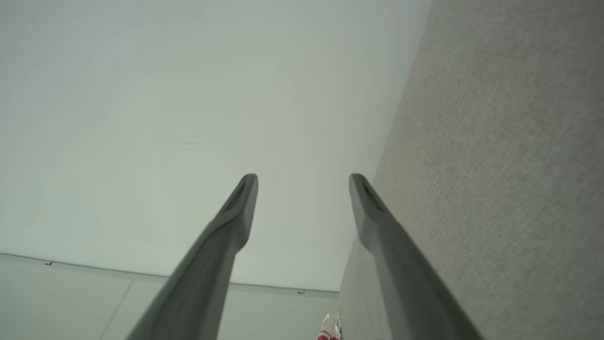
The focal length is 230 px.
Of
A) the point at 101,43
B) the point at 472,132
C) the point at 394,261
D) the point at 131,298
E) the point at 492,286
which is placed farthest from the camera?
the point at 131,298

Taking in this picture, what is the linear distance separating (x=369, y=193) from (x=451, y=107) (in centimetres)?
20.3

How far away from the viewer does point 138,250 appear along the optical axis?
1004 millimetres

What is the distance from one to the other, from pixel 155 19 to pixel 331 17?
0.398 metres

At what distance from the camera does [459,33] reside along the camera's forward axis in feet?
0.761

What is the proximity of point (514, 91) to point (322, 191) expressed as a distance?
2.014 feet

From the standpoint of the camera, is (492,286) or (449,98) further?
(449,98)

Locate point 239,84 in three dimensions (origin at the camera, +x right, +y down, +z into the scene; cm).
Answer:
(-15.5, -21.0, 58.0)

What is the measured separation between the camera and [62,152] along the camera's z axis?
723 mm

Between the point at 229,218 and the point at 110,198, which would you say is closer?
the point at 229,218

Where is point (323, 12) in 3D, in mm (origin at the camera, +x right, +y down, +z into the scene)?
(49, -329, 484)

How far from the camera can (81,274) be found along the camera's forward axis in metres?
0.968

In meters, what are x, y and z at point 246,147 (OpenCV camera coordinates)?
(-0.159, -0.059, 0.681)

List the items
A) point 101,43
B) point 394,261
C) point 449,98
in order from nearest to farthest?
point 394,261 < point 449,98 < point 101,43

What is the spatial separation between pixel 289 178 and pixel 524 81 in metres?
0.617

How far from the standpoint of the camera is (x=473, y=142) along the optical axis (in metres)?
0.198

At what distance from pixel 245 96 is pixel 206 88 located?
102 millimetres

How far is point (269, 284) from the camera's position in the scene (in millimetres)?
1089

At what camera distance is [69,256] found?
1050mm

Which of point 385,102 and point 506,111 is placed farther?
point 385,102

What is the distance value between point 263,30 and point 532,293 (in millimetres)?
586

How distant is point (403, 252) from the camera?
68 mm

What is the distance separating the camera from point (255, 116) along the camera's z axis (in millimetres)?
624
